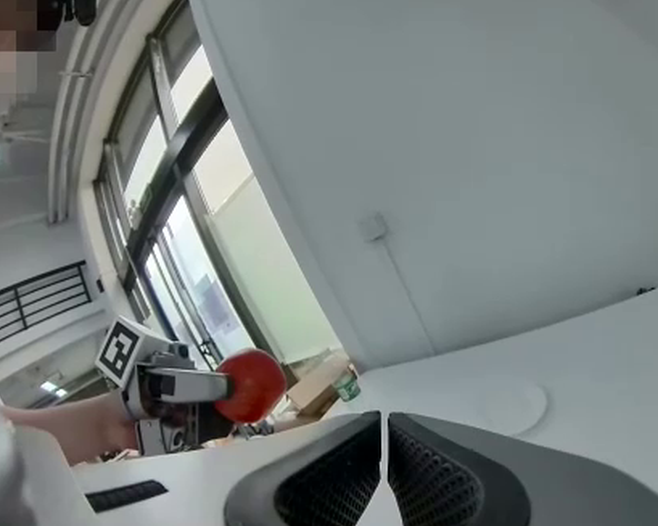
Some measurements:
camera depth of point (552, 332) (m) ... 0.455
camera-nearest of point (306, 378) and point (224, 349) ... point (306, 378)
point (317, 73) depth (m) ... 0.829
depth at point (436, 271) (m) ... 0.752
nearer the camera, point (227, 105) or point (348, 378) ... point (348, 378)
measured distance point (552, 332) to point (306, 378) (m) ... 0.910
